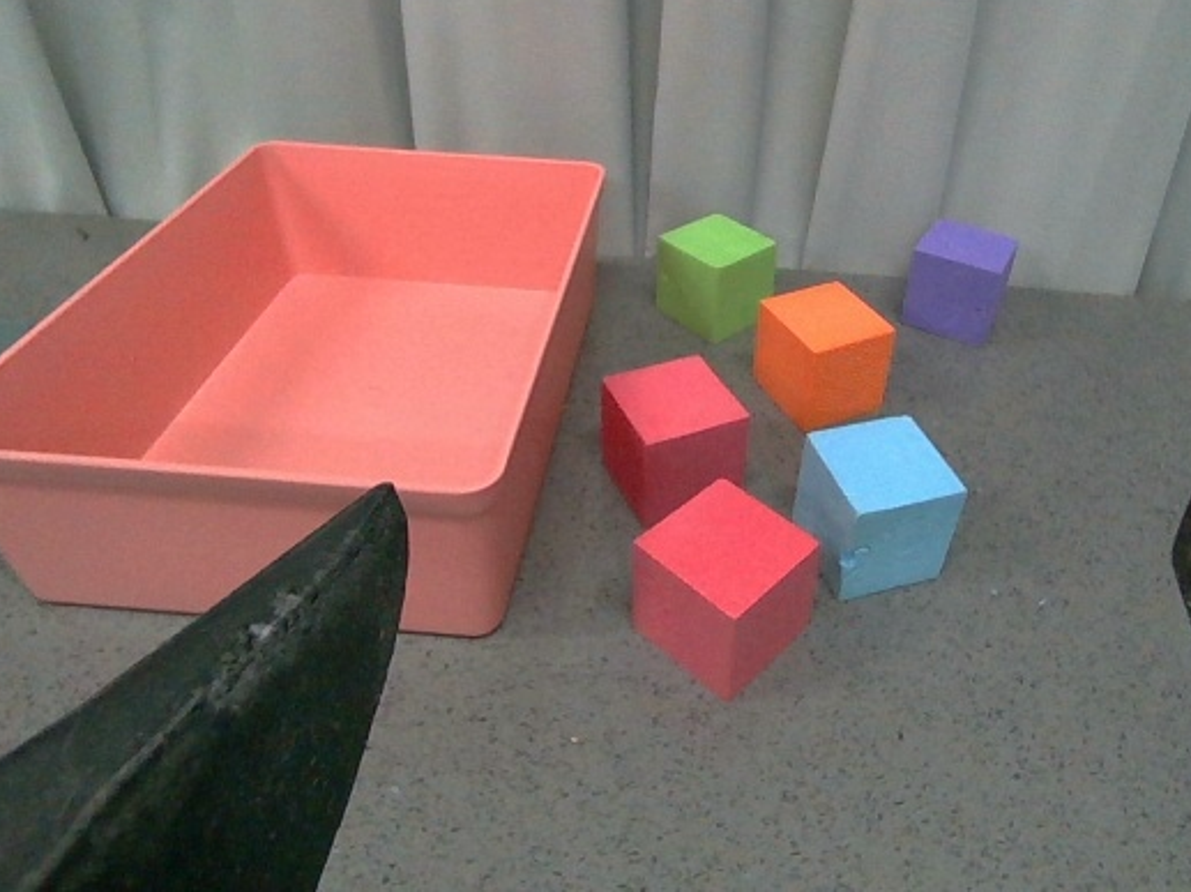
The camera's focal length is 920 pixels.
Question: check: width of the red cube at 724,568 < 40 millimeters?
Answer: No.

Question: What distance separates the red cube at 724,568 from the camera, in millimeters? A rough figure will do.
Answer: 386

